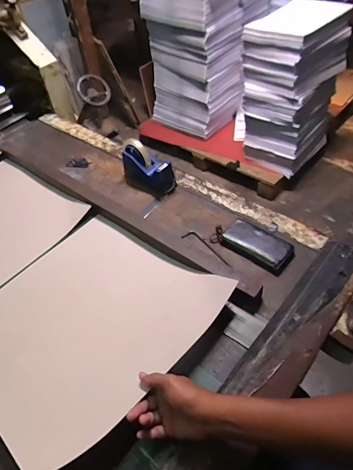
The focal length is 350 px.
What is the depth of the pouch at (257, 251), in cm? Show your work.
Opposite edges: (227, 228), (288, 263)
True size: about 16.2 cm
Apparent size = sqrt((288 - 227)^2 + (263 - 228)^2) = 70 px
Depth = focal length * true size / apparent size = 350 * 16.2 / 70 = 81.0 cm
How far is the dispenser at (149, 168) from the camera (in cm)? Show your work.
Opposite edges: (122, 150), (176, 186)
True size: about 17.9 cm
Apparent size = sqrt((176 - 122)^2 + (186 - 150)^2) = 65 px
Depth = focal length * true size / apparent size = 350 * 17.9 / 65 = 96.4 cm
